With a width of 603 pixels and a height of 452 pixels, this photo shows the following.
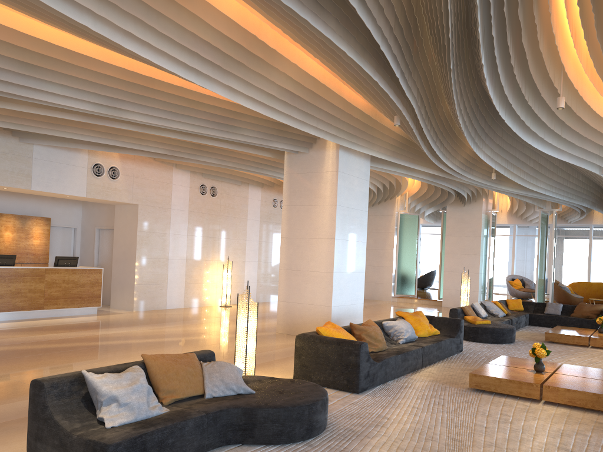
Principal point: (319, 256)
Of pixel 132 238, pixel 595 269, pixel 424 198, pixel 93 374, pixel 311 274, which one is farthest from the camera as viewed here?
pixel 595 269

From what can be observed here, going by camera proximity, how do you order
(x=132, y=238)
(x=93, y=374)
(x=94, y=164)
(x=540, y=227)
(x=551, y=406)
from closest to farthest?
(x=93, y=374)
(x=551, y=406)
(x=94, y=164)
(x=132, y=238)
(x=540, y=227)

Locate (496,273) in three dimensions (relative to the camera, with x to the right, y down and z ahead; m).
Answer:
(8.41, 0.82, 24.88)

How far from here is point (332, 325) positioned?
670cm

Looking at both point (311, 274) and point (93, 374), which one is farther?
point (311, 274)

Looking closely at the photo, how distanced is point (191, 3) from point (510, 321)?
9.64 m

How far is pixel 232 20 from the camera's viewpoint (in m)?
5.64

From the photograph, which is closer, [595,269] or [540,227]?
[540,227]

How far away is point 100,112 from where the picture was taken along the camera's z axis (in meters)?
7.71

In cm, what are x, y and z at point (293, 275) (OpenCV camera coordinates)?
(-50, 38, 1009)

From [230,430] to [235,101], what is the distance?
174 inches

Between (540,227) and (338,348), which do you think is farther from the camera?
(540,227)

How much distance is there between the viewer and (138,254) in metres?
12.7

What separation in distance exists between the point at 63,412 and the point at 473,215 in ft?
52.9

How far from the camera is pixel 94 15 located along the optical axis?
15.7 ft

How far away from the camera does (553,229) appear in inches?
659

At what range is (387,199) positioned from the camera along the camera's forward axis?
19.2 m

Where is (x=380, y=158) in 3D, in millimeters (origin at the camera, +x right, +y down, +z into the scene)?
(1290, -2060, 11024)

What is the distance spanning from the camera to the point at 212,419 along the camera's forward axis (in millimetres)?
3896

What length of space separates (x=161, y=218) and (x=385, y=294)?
9593 millimetres

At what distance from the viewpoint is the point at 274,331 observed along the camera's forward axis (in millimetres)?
10415

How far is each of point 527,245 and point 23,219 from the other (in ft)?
66.8

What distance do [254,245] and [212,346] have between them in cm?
820
